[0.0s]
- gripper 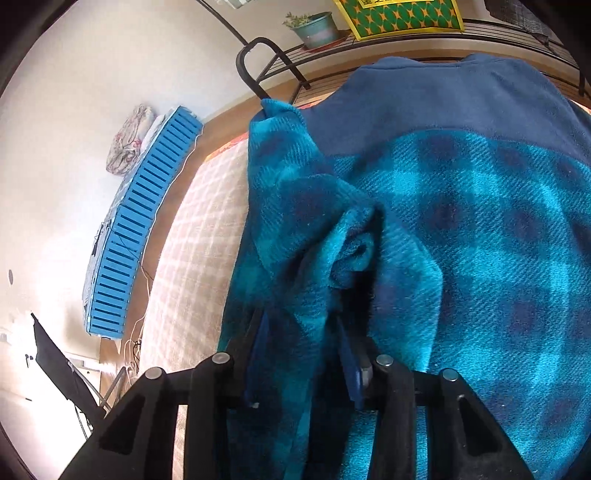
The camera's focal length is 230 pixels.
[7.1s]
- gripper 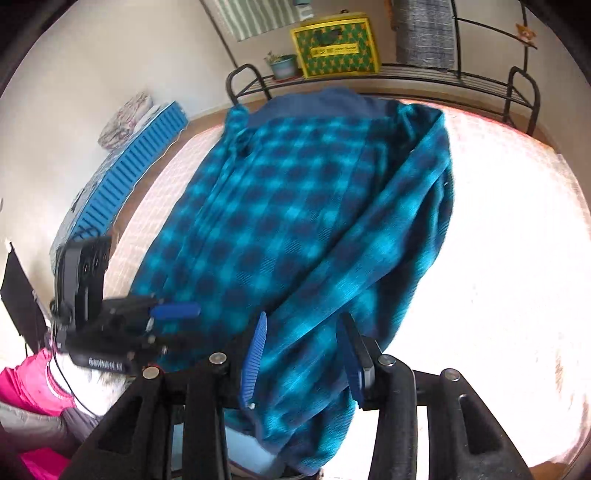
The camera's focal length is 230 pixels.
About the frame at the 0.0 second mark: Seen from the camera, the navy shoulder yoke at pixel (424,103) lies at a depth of 140 mm.
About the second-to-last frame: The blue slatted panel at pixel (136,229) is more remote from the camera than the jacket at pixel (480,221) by 1167 mm.
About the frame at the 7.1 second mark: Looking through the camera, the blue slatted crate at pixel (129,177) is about 1410 mm away.
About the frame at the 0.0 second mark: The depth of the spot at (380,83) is 173 mm.
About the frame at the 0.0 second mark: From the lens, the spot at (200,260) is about 292 mm away.
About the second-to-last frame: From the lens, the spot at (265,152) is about 152 mm away.
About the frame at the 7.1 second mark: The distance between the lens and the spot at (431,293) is 210 mm.
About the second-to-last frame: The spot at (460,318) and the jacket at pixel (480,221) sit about 59 mm from each other.
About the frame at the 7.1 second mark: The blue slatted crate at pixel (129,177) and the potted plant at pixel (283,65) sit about 1470 mm from each other.
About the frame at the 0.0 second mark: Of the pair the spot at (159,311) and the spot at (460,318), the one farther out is the spot at (159,311).
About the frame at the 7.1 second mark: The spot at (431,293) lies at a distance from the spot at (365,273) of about 83 mm.
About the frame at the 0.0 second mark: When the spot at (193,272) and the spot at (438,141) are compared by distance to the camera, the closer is the spot at (438,141).
